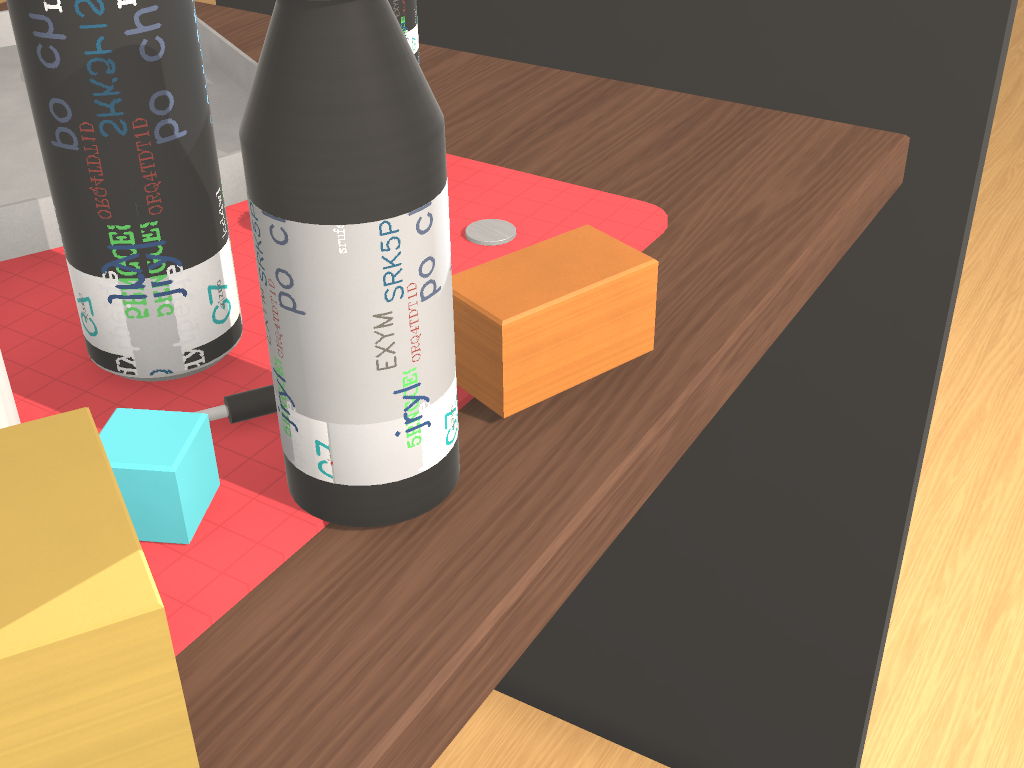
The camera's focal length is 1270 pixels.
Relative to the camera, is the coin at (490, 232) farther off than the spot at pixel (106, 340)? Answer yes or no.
Yes.

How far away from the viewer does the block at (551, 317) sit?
39.6 centimetres.

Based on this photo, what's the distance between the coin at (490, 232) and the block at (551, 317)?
12.3 centimetres.

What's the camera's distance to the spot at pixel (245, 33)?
74.4 centimetres.

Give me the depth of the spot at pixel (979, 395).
163.5 centimetres.

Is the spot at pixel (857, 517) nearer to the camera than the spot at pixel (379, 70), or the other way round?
The spot at pixel (379, 70).

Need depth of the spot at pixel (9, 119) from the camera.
61.8 centimetres.

